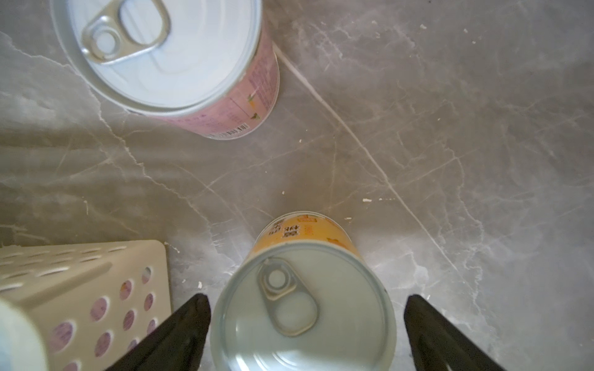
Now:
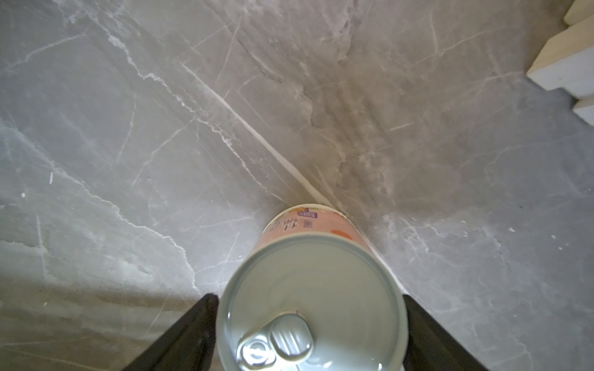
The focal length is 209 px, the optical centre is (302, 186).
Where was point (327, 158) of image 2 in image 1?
out of view
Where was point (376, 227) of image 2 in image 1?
[285, 33]
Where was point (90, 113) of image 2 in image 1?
out of view
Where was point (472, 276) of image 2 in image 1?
[392, 77]
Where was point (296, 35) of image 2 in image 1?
out of view
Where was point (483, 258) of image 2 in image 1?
[400, 56]
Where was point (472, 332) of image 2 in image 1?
[399, 140]
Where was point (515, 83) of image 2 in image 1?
out of view
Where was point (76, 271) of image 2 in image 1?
out of view
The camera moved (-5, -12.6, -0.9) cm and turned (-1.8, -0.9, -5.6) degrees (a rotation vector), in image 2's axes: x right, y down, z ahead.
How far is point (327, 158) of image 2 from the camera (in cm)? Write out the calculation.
Same point in image 1: out of view, so can't triangulate
Depth ~ 14.0 cm
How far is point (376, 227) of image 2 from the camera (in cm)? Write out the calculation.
Same point in image 1: (285, 33)
Lens distortion: small, but non-square pixels can throw off triangulation
Depth ~ 14.4 cm
